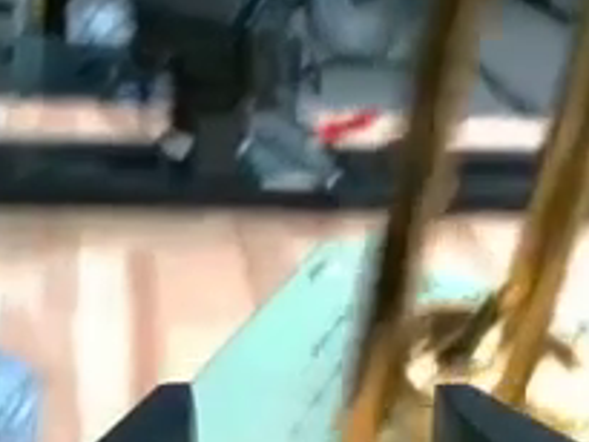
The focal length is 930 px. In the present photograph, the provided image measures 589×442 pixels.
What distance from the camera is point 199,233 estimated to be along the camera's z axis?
588 millimetres

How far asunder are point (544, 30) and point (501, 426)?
440.4 centimetres

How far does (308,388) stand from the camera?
0.24m

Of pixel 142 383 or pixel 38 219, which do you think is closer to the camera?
pixel 142 383

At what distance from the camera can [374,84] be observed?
132.09 inches

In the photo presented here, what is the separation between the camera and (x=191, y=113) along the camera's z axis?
0.60 meters

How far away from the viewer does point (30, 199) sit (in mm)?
585

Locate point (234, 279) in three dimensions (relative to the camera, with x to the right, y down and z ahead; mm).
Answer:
(-36, 35, 544)

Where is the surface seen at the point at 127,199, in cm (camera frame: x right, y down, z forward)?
(-10.7, -1.3, 59.8)

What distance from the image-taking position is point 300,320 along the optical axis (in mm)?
268

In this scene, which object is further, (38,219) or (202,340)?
(38,219)

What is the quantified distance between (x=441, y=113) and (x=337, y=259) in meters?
0.21

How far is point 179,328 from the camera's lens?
493mm

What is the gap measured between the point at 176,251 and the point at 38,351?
0.13m

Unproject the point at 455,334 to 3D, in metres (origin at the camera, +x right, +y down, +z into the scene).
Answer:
(0.042, 0.030, 0.246)

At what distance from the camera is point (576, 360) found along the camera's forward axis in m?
0.26

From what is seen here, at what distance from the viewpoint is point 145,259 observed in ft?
1.81

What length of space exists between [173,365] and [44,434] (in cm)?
7.9

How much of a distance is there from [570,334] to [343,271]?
2.79 inches

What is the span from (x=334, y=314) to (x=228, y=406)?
55 mm
